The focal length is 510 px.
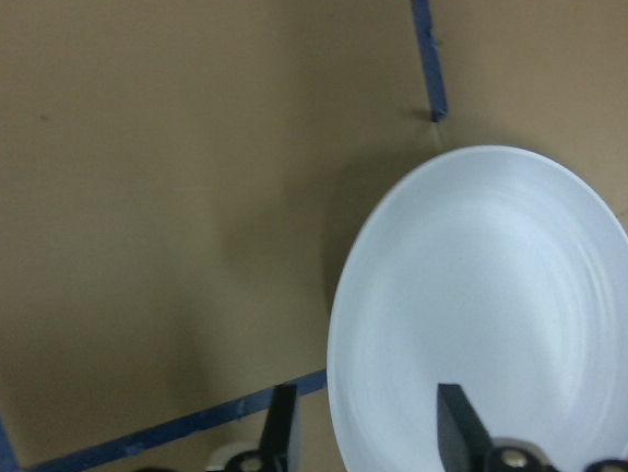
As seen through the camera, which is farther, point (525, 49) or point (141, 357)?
point (525, 49)

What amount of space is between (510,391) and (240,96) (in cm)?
22.2

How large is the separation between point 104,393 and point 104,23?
0.166 meters

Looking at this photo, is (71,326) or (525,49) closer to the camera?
(71,326)

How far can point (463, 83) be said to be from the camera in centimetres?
26.4

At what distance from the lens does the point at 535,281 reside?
0.286 m

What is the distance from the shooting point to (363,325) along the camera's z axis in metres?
0.261

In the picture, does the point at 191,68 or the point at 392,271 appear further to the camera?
the point at 392,271

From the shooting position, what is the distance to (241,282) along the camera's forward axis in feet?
0.811

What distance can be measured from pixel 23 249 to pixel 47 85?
71 mm

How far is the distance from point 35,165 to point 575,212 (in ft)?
0.868

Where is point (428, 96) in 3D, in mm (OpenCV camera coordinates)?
(60, -72, 260)

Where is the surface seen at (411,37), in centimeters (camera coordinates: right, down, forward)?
(4.9, -10.1, 25.4)

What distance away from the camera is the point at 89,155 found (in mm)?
224

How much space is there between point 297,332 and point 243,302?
0.106ft

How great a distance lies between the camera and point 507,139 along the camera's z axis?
27.5 cm

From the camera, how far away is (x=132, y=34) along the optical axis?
0.223m

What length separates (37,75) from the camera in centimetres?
21.6

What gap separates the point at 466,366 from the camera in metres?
0.281

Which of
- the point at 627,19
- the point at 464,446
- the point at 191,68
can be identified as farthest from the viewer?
the point at 627,19

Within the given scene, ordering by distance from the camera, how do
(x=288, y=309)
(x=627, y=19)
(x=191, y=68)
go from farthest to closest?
(x=627, y=19), (x=288, y=309), (x=191, y=68)

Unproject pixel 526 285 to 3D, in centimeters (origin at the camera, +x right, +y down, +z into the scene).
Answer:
(12.2, 2.8, 28.5)

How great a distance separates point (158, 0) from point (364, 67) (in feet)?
0.325
